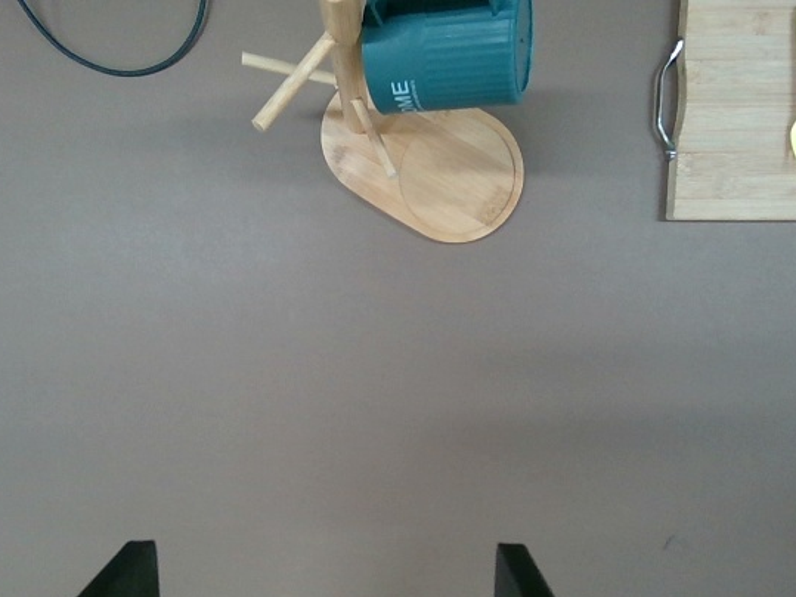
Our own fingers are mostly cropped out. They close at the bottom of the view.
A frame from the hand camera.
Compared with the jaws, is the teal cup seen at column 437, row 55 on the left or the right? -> Right
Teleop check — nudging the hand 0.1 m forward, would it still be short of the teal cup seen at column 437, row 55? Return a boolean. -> True
